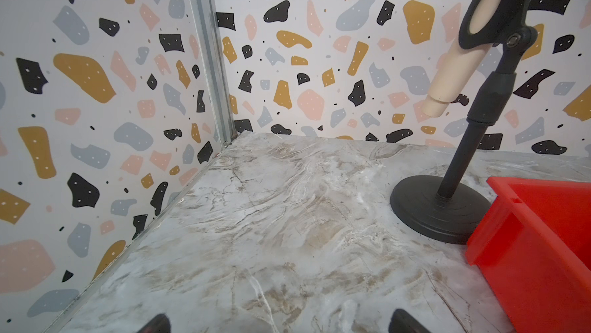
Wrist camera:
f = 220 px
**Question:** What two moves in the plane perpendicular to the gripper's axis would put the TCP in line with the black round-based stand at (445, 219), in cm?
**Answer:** 19.7 cm to the right, then 4.7 cm down

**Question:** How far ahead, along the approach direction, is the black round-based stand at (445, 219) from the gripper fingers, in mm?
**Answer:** About 159 mm

